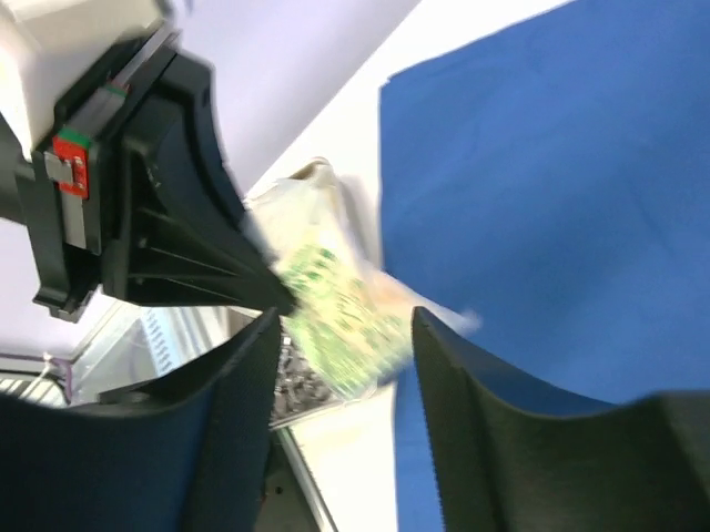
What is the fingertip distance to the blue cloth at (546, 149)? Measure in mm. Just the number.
274
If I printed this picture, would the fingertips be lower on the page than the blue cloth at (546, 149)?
yes
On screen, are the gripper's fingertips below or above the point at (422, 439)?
above
